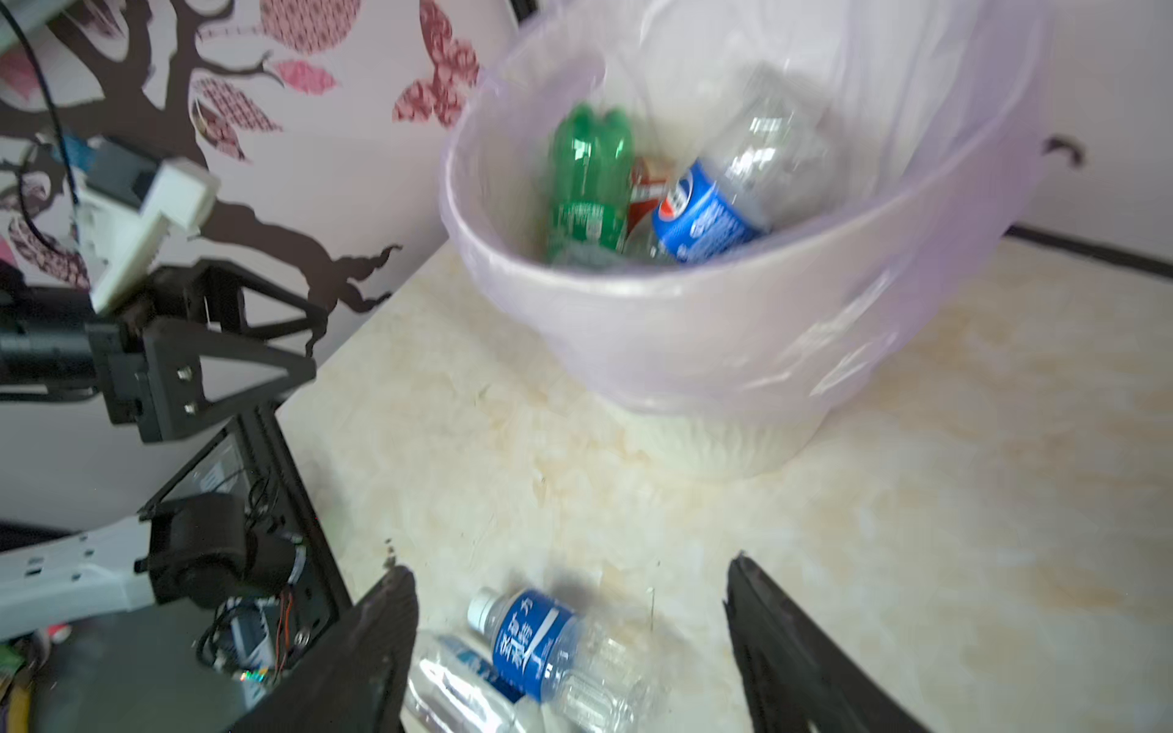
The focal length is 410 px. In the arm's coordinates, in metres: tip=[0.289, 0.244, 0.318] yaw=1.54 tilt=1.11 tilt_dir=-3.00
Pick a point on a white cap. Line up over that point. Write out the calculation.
White cap: at (486, 597)
Where the gripper would land: (687, 637)
Offset right in the picture ≈ -0.164 m
Offset up in the picture ≈ 0.029 m
Picture right, in the arm's axes = (cos(yaw), sin(yaw)) = (cos(1.54), sin(1.54)) = (0.031, 1.000)
Picture up, in the arm's axes = (-sin(yaw), cos(yaw)) = (-1.000, 0.031)
Move = offset right · picture right + offset up · picture up = -0.164 · (0.031, 1.000) + 0.029 · (-1.000, 0.031) = (-0.034, -0.163) m
Goal = tip + move = (0.289, 0.244) + (-0.034, -0.163) = (0.255, 0.081) m
Length of the move = √((-0.034)² + (-0.163)²) = 0.167 m
Already lined up (within 0.02 m)? 0.167 ≥ 0.02, so no
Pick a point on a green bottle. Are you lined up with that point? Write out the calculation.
Green bottle: at (592, 159)
Where the gripper would land: (687, 637)
Offset right in the picture ≈ -0.001 m
Offset up in the picture ≈ 0.261 m
Picture right, in the arm's axes = (cos(yaw), sin(yaw)) = (cos(1.54), sin(1.54)) = (0.031, 1.000)
Picture up, in the arm's axes = (-sin(yaw), cos(yaw)) = (-1.000, 0.031)
Move = offset right · picture right + offset up · picture up = -0.001 · (0.031, 1.000) + 0.261 · (-1.000, 0.031) = (-0.261, 0.007) m
Goal = tip + move = (0.289, 0.244) + (-0.261, 0.007) = (0.028, 0.251) m
Length of the move = √((-0.261)² + 0.007²) = 0.261 m
Lined up (within 0.02 m)? 0.261 ≥ 0.02, so no
